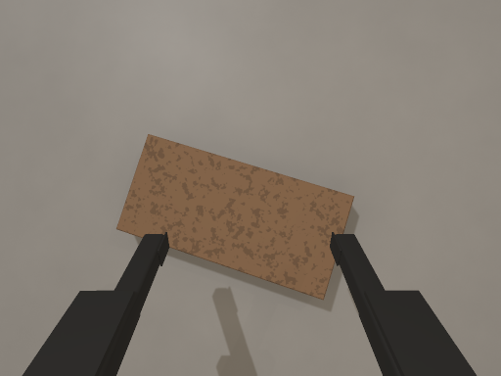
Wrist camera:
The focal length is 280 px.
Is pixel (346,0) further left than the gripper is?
no

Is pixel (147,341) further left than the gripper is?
yes

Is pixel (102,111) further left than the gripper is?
yes

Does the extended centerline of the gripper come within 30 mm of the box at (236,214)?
yes

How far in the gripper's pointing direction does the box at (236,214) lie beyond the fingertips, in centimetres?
3.7 cm

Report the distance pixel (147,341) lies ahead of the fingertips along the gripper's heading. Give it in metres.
0.012 m

